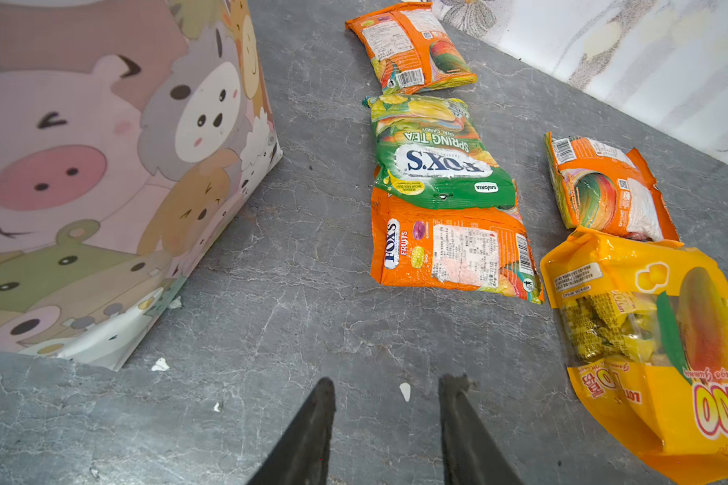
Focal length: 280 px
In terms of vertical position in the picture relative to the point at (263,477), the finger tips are further up.
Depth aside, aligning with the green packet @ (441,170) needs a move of 5 centimeters right and 2 centimeters up.
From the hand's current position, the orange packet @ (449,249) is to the right.
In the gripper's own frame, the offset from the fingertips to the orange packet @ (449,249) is 6 centimeters right, 3 centimeters down and 15 centimeters forward.
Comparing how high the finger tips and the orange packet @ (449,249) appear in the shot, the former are lower.
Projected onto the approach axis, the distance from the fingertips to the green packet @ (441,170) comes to 19 centimeters.
